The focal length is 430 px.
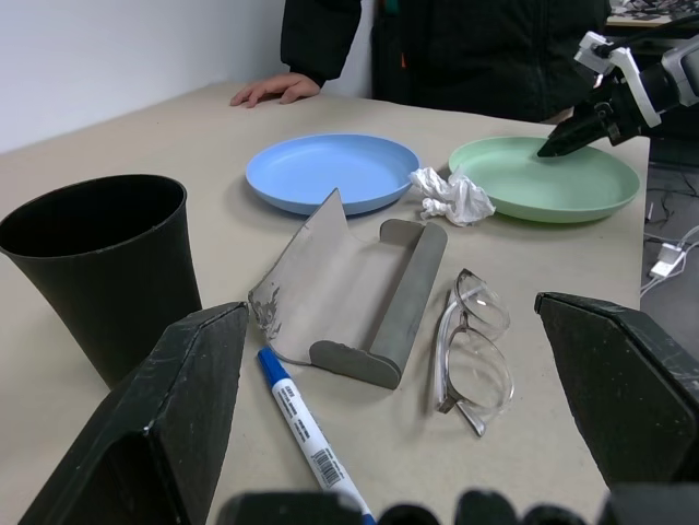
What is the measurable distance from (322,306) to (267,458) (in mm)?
117

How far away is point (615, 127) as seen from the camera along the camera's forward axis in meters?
0.422

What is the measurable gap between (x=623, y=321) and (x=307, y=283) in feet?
0.854

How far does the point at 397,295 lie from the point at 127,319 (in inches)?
6.25

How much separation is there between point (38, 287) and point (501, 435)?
240 mm

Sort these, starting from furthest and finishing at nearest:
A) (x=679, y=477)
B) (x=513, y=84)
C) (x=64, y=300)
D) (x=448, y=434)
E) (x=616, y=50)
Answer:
(x=513, y=84), (x=616, y=50), (x=448, y=434), (x=64, y=300), (x=679, y=477)

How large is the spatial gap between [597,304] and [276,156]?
480 millimetres

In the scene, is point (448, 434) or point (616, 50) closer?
point (448, 434)

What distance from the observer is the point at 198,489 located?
7.0 cm

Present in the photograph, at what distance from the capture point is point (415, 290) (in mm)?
291

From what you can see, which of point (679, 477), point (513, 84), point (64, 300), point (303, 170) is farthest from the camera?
point (513, 84)

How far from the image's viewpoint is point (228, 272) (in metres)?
0.352

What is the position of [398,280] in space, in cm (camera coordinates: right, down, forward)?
(3.7, 0.9, 33.3)

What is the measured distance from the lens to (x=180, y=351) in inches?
2.75

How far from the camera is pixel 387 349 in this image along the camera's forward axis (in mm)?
250

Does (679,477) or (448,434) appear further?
(448,434)

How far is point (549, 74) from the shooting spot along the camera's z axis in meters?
0.730

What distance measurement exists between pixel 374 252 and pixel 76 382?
233 millimetres

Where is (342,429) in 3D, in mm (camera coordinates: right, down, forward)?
(-4, 89, 239)

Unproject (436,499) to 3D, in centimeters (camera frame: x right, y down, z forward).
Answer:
(4.2, 11.2, 20.9)

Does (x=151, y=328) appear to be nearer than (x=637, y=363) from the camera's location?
No

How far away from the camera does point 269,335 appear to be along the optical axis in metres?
0.281

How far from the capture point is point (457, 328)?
295mm
